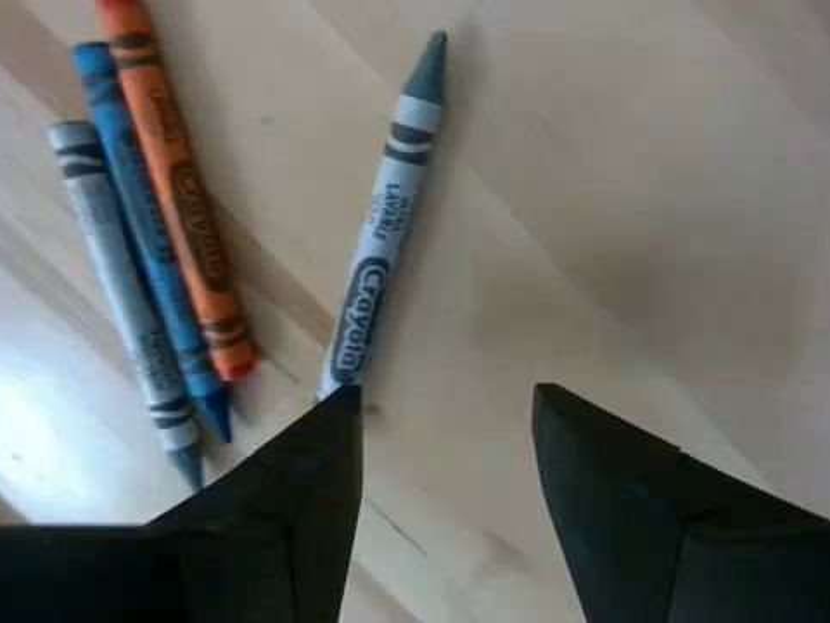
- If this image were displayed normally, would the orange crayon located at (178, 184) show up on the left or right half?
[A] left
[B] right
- A
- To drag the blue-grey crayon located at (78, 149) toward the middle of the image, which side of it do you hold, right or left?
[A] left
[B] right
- B
